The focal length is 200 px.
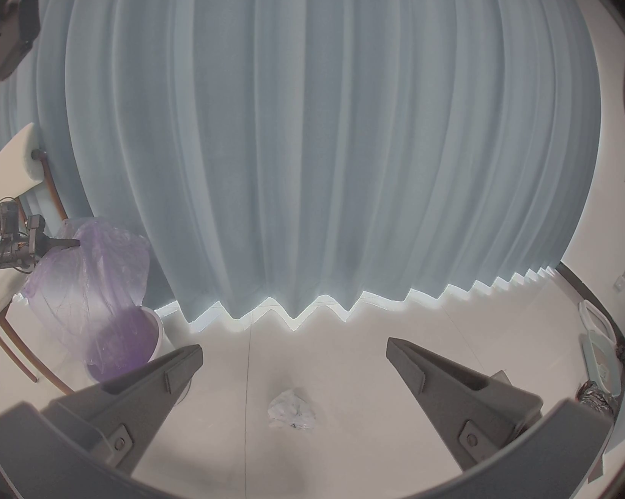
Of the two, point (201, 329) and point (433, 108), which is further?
point (201, 329)

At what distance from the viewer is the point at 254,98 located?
349 millimetres

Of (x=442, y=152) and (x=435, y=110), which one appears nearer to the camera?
(x=435, y=110)

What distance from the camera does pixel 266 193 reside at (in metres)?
0.48

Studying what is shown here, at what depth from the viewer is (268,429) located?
1.257 ft

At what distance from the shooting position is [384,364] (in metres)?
0.56

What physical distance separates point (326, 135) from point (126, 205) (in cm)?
57.5

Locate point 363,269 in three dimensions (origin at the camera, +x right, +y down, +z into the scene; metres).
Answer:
(0.157, 0.062, 0.603)

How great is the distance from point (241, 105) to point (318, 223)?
345 mm

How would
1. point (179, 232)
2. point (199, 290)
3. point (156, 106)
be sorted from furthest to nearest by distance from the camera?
1. point (199, 290)
2. point (179, 232)
3. point (156, 106)

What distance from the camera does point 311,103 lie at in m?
0.36

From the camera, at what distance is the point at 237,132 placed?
37.6 centimetres

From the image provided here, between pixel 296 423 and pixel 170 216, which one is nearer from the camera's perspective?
pixel 296 423

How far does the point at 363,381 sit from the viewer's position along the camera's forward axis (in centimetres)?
50.8

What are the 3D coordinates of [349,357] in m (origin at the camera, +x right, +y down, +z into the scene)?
(0.122, 0.341, 0.577)

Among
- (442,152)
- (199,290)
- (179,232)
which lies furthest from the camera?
(199,290)

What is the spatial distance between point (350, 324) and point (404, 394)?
0.29 m

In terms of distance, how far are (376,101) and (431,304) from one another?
0.77 m

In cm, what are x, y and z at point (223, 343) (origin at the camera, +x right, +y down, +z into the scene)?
(-29.1, 31.4, 57.8)

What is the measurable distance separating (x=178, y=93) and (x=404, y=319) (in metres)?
0.95

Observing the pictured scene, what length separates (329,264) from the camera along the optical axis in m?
0.64

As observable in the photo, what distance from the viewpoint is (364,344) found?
61.7cm

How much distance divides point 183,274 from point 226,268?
160 mm
